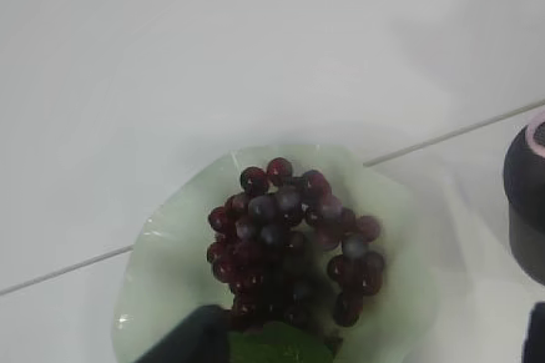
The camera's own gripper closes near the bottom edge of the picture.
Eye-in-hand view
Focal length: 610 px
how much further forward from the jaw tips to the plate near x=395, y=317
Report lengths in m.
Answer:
Close to 0.244 m.
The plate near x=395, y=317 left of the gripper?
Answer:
no
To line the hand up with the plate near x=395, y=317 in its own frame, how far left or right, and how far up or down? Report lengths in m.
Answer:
Shift 0.017 m right and 0.154 m down.
